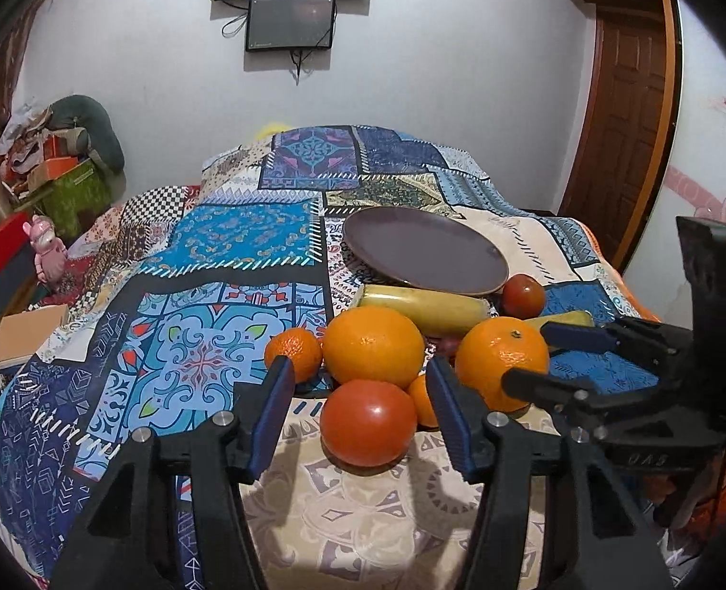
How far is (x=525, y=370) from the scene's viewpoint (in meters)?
0.137

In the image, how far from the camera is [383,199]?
20.23 inches

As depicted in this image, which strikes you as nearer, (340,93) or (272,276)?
(272,276)

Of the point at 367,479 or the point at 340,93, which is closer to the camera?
the point at 367,479

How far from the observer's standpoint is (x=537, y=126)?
1.524 m

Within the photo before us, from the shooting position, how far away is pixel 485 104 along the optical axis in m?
1.375

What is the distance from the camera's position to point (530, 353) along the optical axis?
0.531ft

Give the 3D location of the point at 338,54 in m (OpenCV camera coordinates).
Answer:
(-0.116, -1.149, 1.055)

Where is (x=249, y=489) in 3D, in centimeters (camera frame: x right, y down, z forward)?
(-5.6, 9.7, 11.4)

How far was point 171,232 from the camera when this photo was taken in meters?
0.411

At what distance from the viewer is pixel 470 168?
0.684 m

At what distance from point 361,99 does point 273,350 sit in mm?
1483

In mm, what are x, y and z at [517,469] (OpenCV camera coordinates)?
(38, 43, 55)

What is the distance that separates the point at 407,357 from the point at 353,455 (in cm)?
6.7

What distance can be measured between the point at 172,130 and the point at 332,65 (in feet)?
2.797

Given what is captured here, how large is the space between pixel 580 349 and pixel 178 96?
1640 millimetres

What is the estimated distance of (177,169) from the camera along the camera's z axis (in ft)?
3.925

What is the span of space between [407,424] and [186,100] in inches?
61.98

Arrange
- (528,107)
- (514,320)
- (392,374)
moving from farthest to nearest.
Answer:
1. (528,107)
2. (514,320)
3. (392,374)

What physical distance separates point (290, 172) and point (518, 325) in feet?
1.708

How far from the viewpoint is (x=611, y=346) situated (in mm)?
143

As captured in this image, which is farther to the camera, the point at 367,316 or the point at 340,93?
the point at 340,93

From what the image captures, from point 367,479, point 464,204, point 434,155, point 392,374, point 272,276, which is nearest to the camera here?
point 367,479
